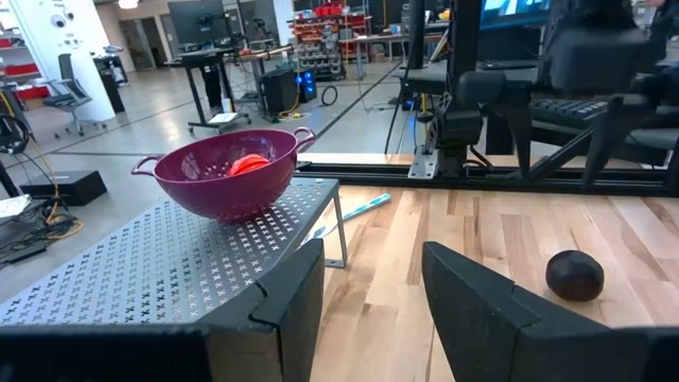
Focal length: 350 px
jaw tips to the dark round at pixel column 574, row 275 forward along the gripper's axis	22.9cm
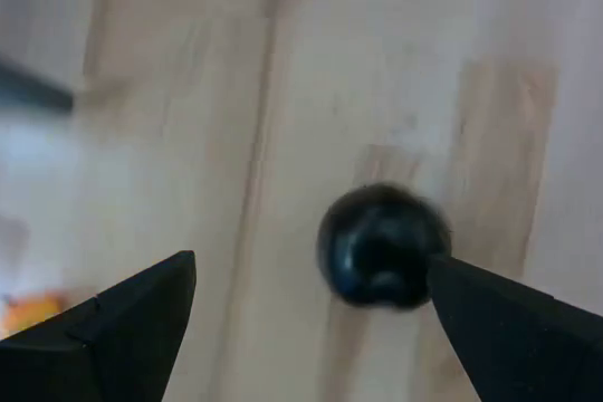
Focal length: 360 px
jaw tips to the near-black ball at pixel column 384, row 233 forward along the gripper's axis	3.6cm
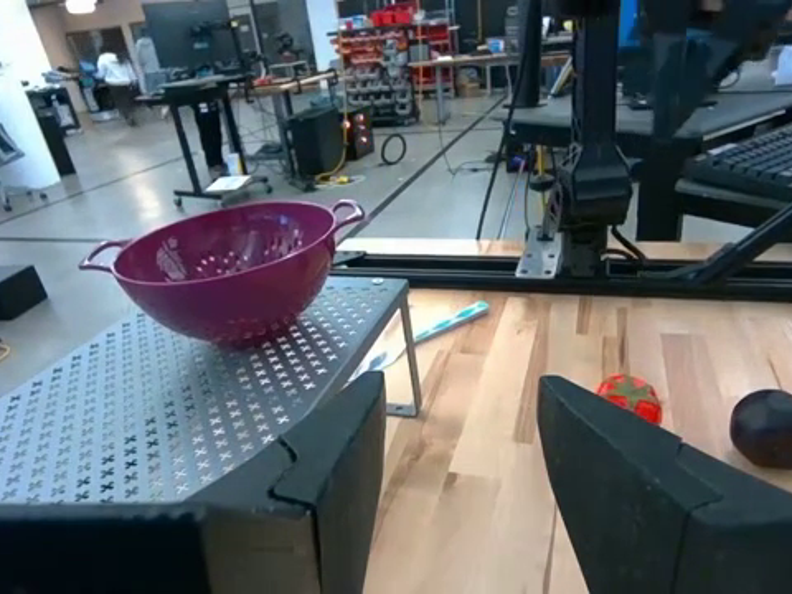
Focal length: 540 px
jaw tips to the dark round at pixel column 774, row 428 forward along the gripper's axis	22.9cm
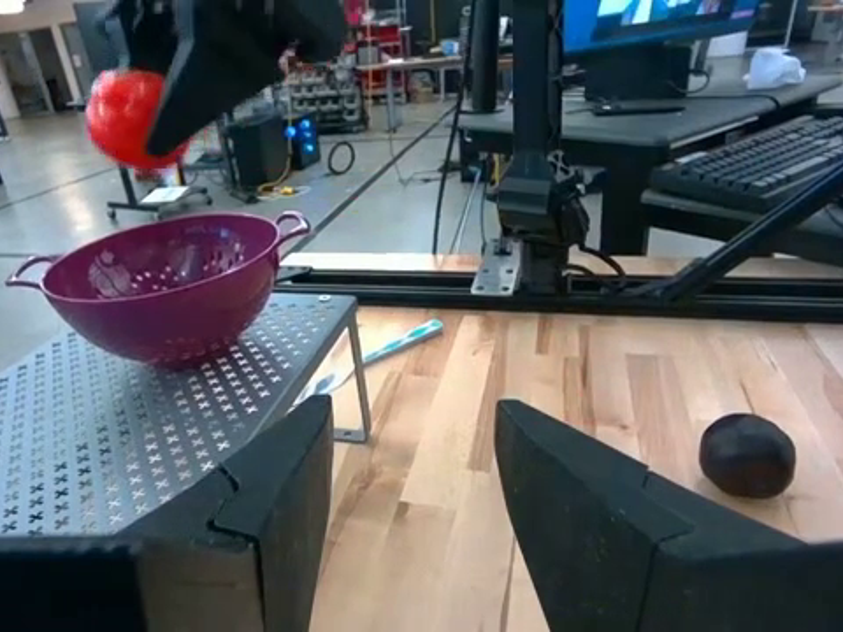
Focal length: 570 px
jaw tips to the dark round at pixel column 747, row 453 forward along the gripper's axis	23.0cm
